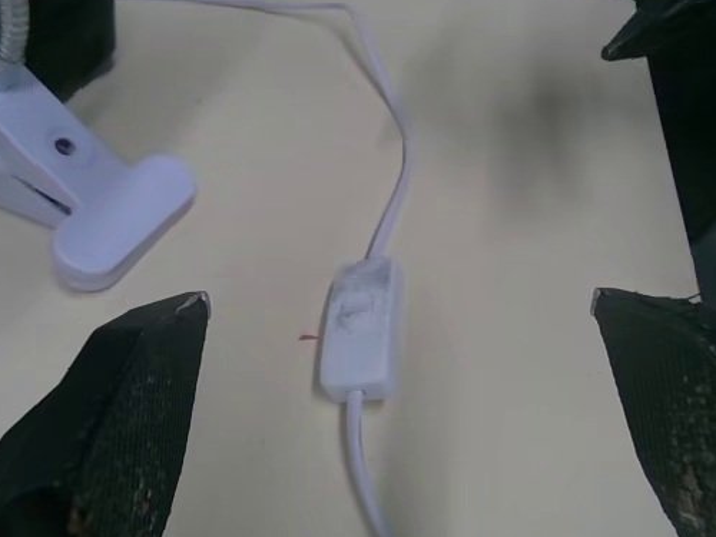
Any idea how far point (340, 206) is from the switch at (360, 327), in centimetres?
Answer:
8.7 cm
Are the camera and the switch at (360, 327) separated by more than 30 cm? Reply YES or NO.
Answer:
NO
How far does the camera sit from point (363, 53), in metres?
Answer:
0.381 m
